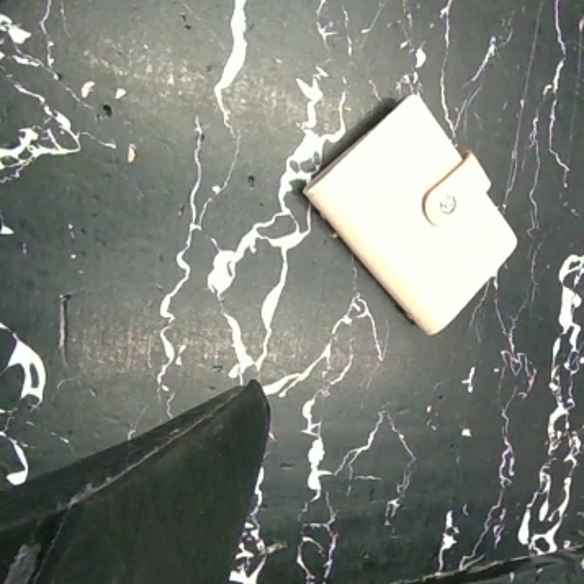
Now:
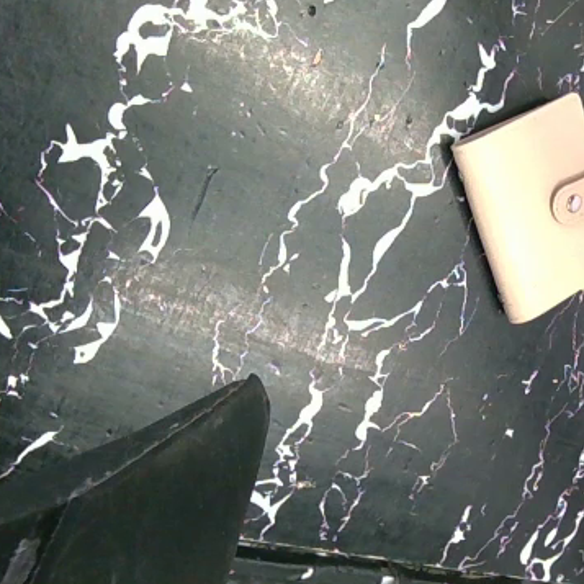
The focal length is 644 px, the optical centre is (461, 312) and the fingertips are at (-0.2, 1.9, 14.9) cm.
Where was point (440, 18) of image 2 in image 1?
[246, 70]
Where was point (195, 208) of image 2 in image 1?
[62, 339]
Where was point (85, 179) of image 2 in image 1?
out of view
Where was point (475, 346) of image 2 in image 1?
[401, 366]
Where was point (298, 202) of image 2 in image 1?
[166, 296]
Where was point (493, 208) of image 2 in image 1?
[366, 236]
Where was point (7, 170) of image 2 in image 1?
out of view
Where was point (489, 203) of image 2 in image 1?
[361, 233]
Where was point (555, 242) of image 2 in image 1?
[442, 245]
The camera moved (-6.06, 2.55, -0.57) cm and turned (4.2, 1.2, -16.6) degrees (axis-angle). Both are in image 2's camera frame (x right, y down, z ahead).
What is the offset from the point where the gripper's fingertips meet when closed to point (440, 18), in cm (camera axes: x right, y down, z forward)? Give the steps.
Same point in image 1: (246, 70)
Lens distortion: small
With the camera's turn undone = (246, 70) rotated by (-4.2, -1.2, 16.6) degrees = (307, 69)
Disparity in x = 307 - 440 = -133 px
Pixels from centre = 307 - 461 = -154 px
Depth = (focal length * move right - pixels from centre * move ahead) / disparity = (644 * (-6.06) - (-154) * (-0.57)) / (-133) = (-3902.64 - 87.78) / (-133) = -3990.42 / (-133) = 30.0 cm
Right of the camera = (x - centre x) * depth / focal length = (440 - 461) * 30.0 / 644 = -1.0 cm
Down from the camera = (y - centre y) * depth / focal length = (18 - 312) * 30.0 / 644 = -13.7 cm
Offset = (right, down, depth) - fingertips = (-1.0, -13.7, 30.0) - (-0.2, 1.9, 14.9) = (-0.8, -15.6, 15.1) cm
Would closing now pinch that exact spot? no
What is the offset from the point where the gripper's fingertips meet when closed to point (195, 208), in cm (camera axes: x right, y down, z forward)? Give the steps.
Same point in image 1: (62, 339)
Lens distortion: small
With the camera's turn undone = (62, 339) rotated by (-4.2, -1.2, 16.6) degrees = (46, 268)
Disparity in x = 46 - 195 = -149 px
Pixels from centre = 46 - 461 = -415 px
Depth = (focal length * move right - pixels from centre * move ahead) / disparity = (644 * (-6.06) - (-415) * (-0.57)) / (-149) = (-3902.64 - 236.55) / (-149) = -4139.19 / (-149) = 27.8 cm
Right of the camera = (x - centre x) * depth / focal length = (195 - 461) * 27.8 / 644 = -11.5 cm
Down from the camera = (y - centre y) * depth / focal length = (208 - 312) * 27.8 / 644 = -4.5 cm
Offset = (right, down, depth) - fingertips = (-11.5, -4.5, 27.8) - (-0.2, 1.9, 14.9) = (-11.3, -6.4, 12.9) cm
Would closing now pinch that exact spot? no
